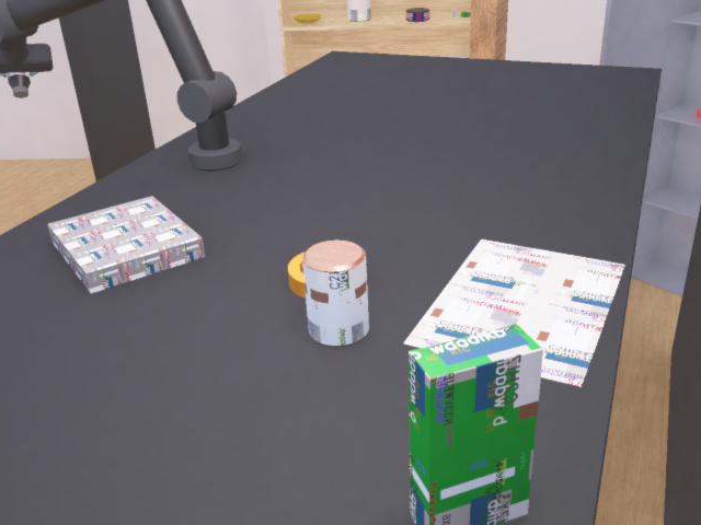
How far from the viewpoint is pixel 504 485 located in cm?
61.1

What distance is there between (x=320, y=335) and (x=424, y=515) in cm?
30.8

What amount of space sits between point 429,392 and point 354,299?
1.060 ft

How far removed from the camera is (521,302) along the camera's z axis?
3.101ft

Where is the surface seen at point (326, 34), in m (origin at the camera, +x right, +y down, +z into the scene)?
(-0.086, -0.842, 2.707)

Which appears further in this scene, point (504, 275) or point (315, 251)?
point (504, 275)

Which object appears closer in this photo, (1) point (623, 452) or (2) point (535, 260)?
(2) point (535, 260)

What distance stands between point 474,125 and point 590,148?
0.870ft

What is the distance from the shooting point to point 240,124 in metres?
1.66

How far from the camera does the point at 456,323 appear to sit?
910 mm

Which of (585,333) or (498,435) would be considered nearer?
(498,435)

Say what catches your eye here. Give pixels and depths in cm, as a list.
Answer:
- can [336,292]: 83.7 cm
- box [125,243]: 107.6 cm

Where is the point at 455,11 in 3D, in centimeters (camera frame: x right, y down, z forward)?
(36.9, -88.7, 257.8)

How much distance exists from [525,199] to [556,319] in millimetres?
371

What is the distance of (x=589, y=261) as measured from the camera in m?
1.03

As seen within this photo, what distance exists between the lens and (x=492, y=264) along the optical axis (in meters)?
1.04

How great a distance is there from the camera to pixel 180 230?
1.11 m

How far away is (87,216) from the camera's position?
1168mm
